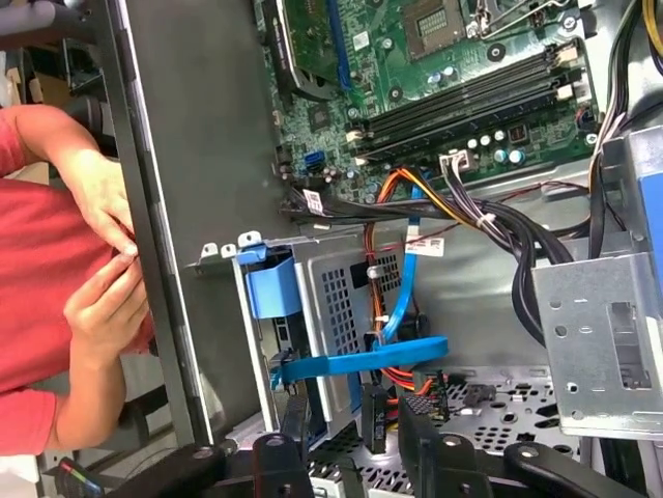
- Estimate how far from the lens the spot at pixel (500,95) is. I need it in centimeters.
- 27.0 cm
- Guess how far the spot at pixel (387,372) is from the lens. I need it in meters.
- 0.255 m
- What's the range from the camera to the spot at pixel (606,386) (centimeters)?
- 13.7 cm
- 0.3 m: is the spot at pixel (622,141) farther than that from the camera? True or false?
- false
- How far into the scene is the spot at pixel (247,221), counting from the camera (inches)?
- 13.0 in
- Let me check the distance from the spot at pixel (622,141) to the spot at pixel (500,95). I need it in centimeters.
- 14.8 cm
